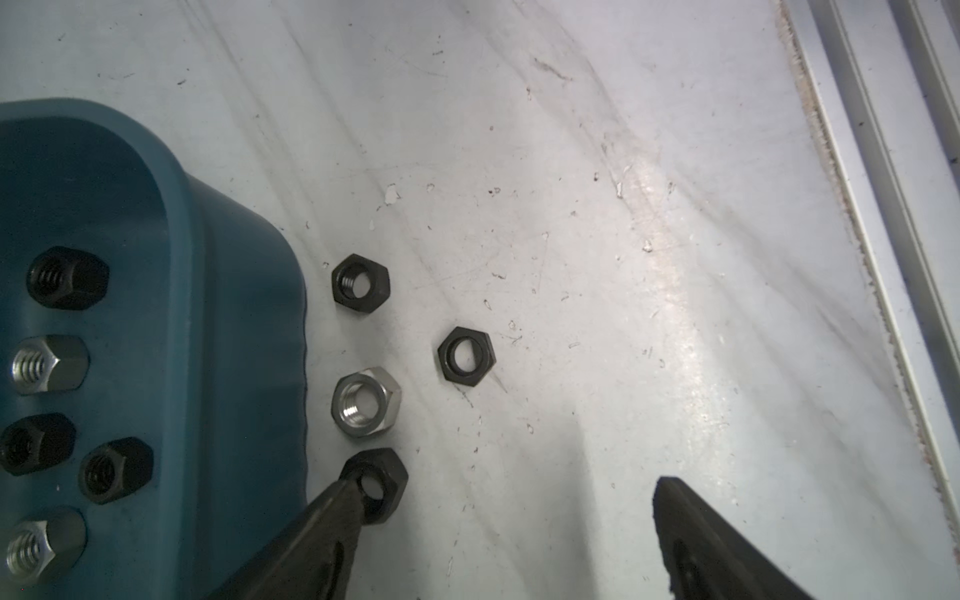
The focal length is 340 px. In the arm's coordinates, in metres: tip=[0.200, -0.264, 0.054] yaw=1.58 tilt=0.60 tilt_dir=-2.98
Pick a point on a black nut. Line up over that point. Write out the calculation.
Black nut: pixel (378, 463)
Spot straight below the gripper: (502, 447)
Offset right in the picture ≈ -0.047 m
Offset up in the picture ≈ -0.004 m
Picture right, in the arm's axes = (cos(yaw), sin(yaw)) = (cos(1.58), sin(1.58)) = (-0.009, 1.000)
Picture up, in the arm's axes = (-sin(yaw), cos(yaw)) = (-1.000, -0.009)
Move = offset right * picture right + offset up * picture up = -0.047 * (-0.009, 1.000) + (-0.004) * (-1.000, -0.009) = (0.004, -0.047) m
Goal = tip + move = (0.200, -0.264) + (0.004, -0.047) = (0.204, -0.311) m
Length of the move = sqrt(0.004^2 + (-0.047)^2) = 0.047 m
Lined up before the move (within 0.02 m)? 0.047 >= 0.02, so no
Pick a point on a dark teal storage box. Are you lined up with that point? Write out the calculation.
Dark teal storage box: pixel (195, 382)
Spot straight below the gripper: (502, 447)
Offset right in the picture ≈ -0.070 m
Offset up in the picture ≈ 0.031 m
Picture right, in the arm's axes = (cos(yaw), sin(yaw)) = (cos(1.58), sin(1.58)) = (-0.009, 1.000)
Picture up, in the arm's axes = (-sin(yaw), cos(yaw)) = (-1.000, -0.009)
Move = offset right * picture right + offset up * picture up = -0.070 * (-0.009, 1.000) + 0.031 * (-1.000, -0.009) = (-0.030, -0.070) m
Goal = tip + move = (0.200, -0.264) + (-0.030, -0.070) = (0.170, -0.334) m
Length of the move = sqrt((-0.030)^2 + (-0.070)^2) = 0.076 m
Lined up (within 0.02 m)? 0.076 >= 0.02, so no
